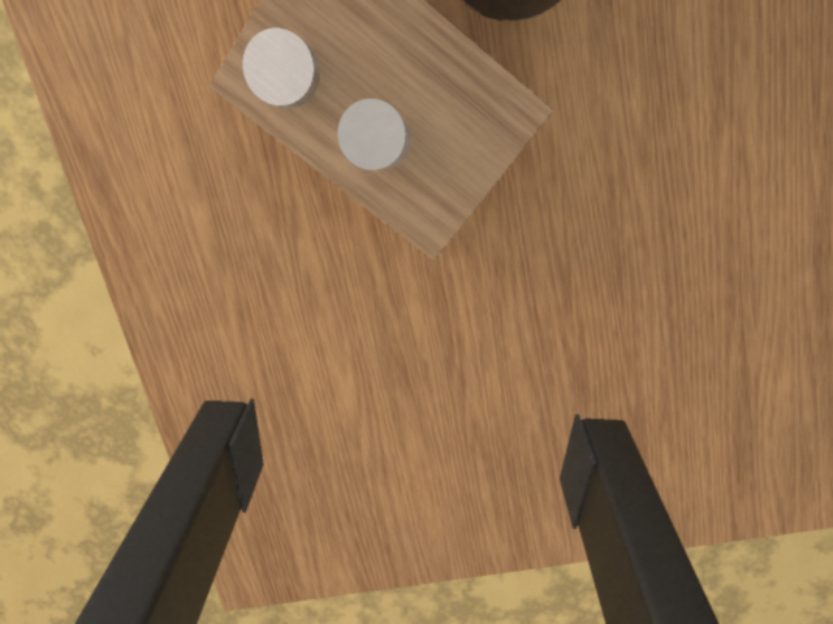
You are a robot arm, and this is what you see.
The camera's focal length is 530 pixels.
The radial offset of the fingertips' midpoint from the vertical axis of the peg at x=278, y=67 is 108 millimeters.
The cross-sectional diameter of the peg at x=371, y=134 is 22 millimeters.
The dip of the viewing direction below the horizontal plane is 74°.
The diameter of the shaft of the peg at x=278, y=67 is 26 millimeters.
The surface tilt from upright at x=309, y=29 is 90°.
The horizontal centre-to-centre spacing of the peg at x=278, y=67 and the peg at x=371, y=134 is 45 millimeters.
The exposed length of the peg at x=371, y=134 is 43 millimeters.
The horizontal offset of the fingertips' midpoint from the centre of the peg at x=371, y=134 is 71 millimeters.
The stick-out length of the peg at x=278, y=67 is 11 millimeters.
